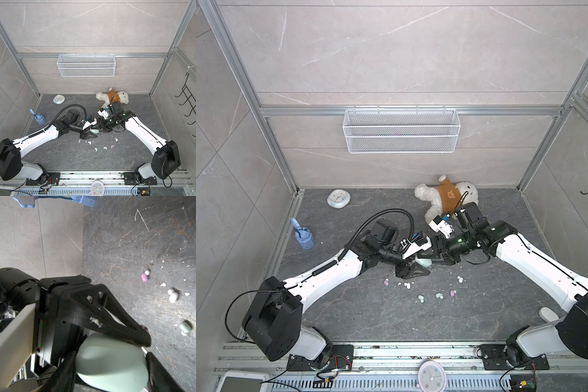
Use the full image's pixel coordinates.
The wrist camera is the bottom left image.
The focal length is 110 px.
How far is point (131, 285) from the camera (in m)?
0.345
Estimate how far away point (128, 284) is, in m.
0.352
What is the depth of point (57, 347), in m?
0.105
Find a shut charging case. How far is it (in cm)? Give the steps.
Pixel: (110, 362)
Opposite edges: (77, 353), (147, 377)
Size in pixels = sqrt((147 - 77)^2 + (377 - 353)^2) = 74 px
True size: about 5.6 cm
Depth = focal length * true size / size in pixels = 110 * 5.6 / 74 = 8.3 cm
